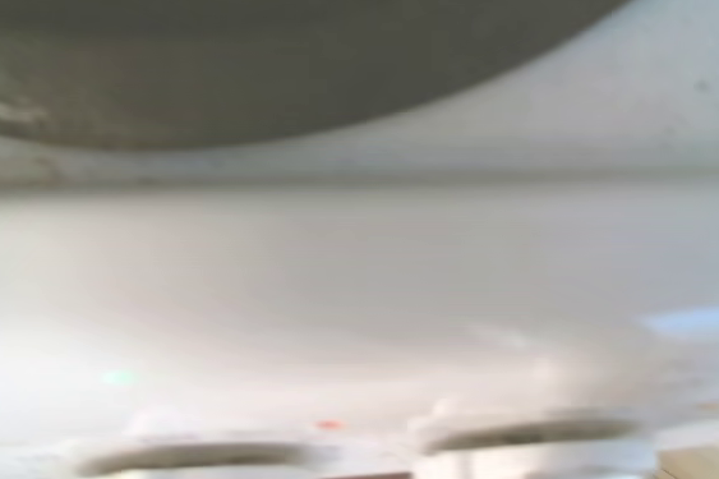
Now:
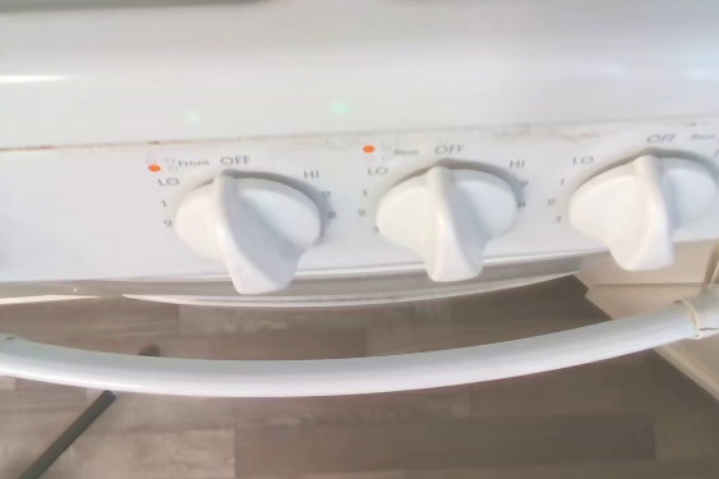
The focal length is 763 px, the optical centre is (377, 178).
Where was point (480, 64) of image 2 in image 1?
out of view
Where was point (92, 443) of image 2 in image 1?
out of view
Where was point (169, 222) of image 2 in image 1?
out of view
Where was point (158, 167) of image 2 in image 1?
out of view
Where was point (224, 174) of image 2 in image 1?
out of view
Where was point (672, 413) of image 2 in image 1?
hidden
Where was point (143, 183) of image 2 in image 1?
out of view
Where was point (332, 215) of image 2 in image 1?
out of view
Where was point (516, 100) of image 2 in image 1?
out of view
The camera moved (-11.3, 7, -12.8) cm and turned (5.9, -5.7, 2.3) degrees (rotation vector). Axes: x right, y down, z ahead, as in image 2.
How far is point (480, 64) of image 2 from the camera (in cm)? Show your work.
In image 1: out of view, so can't triangulate
Depth ≈ 22.2 cm
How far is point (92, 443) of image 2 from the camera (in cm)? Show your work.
In image 1: out of view, so can't triangulate
Depth ≈ 108.7 cm
